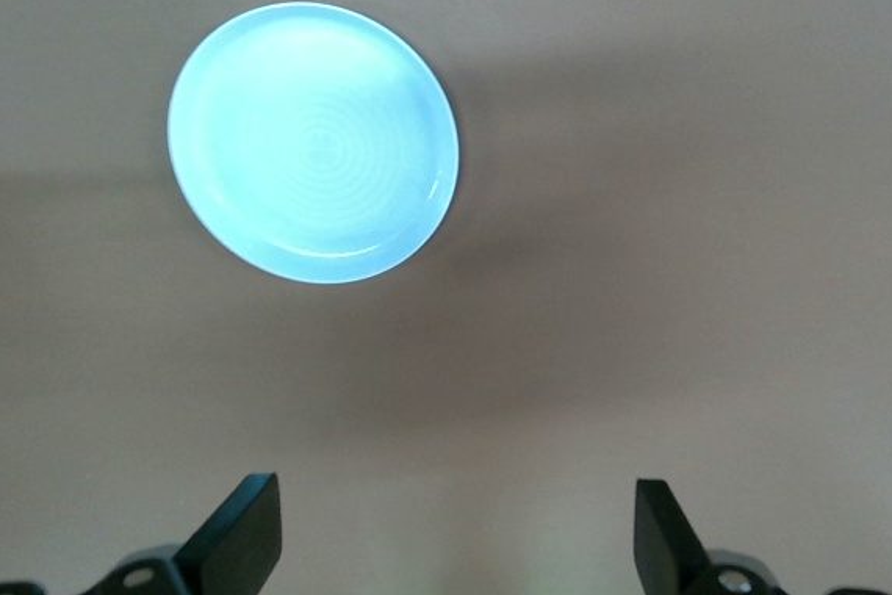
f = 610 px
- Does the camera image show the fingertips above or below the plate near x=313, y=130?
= below
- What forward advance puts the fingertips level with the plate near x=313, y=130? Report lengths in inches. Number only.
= 10.2
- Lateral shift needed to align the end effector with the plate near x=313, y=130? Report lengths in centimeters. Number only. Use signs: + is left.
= +11.4
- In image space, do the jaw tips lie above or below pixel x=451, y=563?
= above
